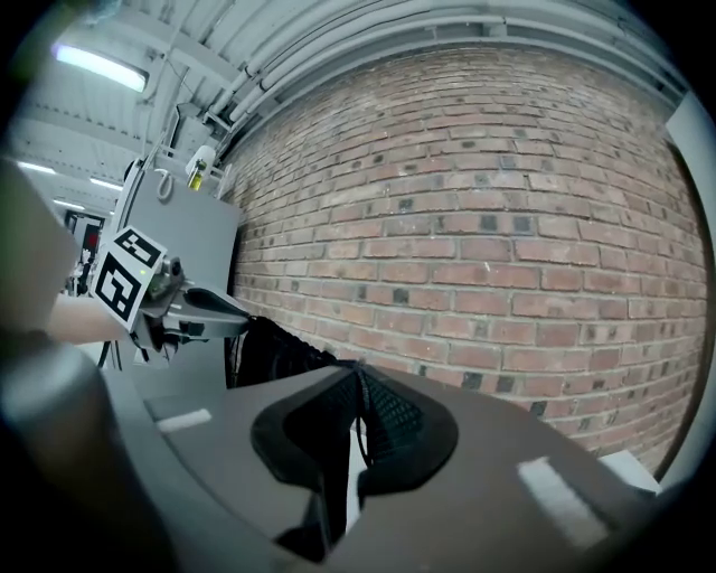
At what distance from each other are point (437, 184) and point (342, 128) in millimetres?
497

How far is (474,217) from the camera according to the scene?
32.6 cm

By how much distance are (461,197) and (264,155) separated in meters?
1.156

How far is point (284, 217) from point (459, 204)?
61.5 centimetres

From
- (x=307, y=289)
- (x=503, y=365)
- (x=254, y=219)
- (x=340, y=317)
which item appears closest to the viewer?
(x=503, y=365)

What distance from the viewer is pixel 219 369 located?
0.633 meters

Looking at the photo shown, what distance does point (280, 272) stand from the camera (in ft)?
1.970

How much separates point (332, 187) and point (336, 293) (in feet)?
1.181

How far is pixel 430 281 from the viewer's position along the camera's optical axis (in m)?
0.365

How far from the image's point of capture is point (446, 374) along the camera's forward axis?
32.5 centimetres

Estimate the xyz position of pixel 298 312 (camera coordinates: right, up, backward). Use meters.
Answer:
(-0.209, -0.096, -0.539)

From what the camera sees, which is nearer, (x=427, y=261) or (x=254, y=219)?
(x=427, y=261)

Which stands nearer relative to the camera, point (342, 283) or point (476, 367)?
point (476, 367)

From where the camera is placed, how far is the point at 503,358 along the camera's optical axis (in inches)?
10.80

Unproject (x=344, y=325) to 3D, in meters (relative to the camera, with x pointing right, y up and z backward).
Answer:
(-0.047, -0.113, -0.455)

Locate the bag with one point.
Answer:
(281, 353)

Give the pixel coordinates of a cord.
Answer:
(364, 452)

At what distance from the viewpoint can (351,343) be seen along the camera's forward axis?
440mm

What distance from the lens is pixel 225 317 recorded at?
0.555ft
